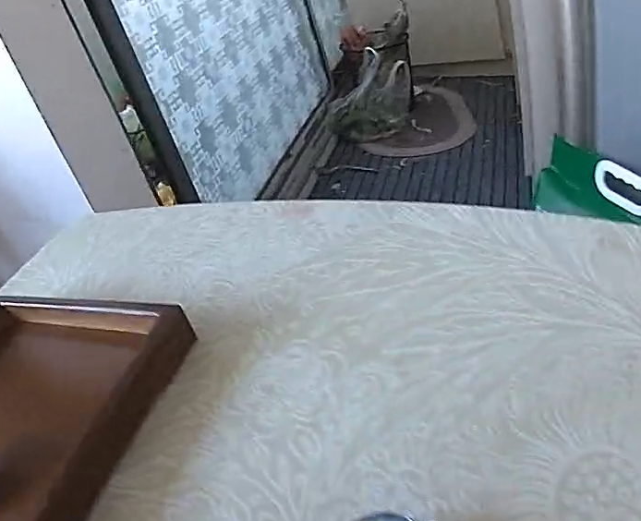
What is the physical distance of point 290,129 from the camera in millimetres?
1552

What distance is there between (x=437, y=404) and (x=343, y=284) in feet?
0.353

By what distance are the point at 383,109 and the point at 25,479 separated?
1614 millimetres

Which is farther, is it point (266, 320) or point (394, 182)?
point (394, 182)

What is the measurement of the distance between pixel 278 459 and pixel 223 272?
0.525 ft

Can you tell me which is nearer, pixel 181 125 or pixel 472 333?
pixel 472 333

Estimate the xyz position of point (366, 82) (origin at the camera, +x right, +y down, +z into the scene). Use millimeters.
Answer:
(144, -550, 1684)

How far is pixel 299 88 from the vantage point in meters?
1.609

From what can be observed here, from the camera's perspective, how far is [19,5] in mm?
629

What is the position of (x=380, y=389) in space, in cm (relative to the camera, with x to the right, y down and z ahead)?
(3.0, 6.2, 27.0)

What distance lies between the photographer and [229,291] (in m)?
0.361

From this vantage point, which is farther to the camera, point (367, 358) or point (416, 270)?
point (416, 270)

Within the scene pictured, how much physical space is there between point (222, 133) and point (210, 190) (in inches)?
5.69

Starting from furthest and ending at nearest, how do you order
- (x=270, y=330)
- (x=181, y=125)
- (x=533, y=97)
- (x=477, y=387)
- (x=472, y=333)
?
(x=533, y=97), (x=181, y=125), (x=270, y=330), (x=472, y=333), (x=477, y=387)

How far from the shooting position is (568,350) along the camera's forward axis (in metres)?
0.263

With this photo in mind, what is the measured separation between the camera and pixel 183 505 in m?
0.239

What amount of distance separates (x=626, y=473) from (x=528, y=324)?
97mm

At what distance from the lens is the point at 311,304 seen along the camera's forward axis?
33.1 centimetres

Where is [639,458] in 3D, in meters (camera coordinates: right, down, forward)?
(0.140, 0.077, 0.207)

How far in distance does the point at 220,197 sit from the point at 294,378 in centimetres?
94.8

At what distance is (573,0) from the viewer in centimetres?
62.8

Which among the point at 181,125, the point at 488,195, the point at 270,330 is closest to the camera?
the point at 270,330

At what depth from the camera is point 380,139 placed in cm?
174.2
